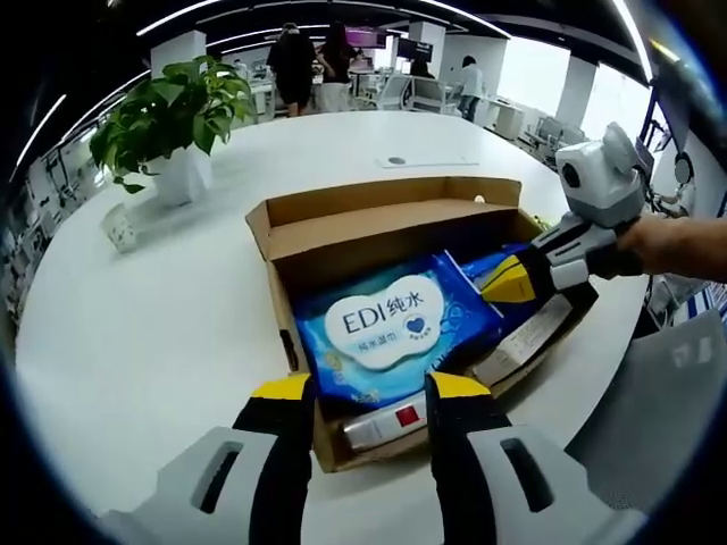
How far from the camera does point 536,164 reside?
0.695 meters

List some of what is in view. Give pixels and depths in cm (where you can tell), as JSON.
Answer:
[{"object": "blue wipes pack", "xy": [392, 324], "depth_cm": 20.8}, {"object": "brown shoe box", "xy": [386, 221]}, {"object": "potted plant", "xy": [170, 114]}, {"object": "red label", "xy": [408, 416], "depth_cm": 15.9}, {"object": "round table", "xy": [148, 329]}, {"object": "small cup", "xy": [119, 221]}]

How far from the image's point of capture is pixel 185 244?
12.09 inches

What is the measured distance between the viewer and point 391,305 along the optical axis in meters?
0.217

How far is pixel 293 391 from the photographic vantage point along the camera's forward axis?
86mm

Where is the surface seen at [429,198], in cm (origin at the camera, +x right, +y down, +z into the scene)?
(9.7, -12.2, 38.1)

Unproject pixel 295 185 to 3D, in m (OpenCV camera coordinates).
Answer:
(-0.144, -0.162, 0.422)

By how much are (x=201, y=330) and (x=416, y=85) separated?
3142mm

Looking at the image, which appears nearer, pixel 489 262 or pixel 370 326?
pixel 370 326

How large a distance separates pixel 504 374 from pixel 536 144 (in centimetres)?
501.7

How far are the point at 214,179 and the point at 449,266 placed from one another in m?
0.540

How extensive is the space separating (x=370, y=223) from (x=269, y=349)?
16.6 centimetres

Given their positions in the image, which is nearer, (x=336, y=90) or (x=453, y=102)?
(x=336, y=90)

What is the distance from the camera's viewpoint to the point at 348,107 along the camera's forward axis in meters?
2.335

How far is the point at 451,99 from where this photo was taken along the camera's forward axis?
237.3 centimetres

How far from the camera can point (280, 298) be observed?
15.6 centimetres

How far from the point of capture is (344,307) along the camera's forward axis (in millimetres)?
217

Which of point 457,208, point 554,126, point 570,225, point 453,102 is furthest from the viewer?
point 554,126
